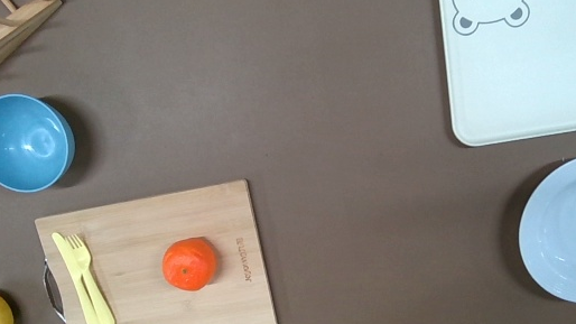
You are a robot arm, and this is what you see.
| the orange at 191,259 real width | 7.4 centimetres |
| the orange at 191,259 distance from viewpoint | 59.7 centimetres |
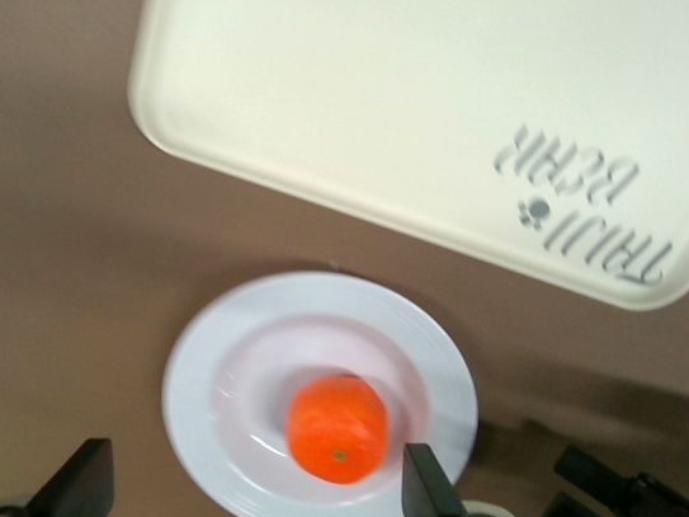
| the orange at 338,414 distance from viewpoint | 32.4 centimetres |
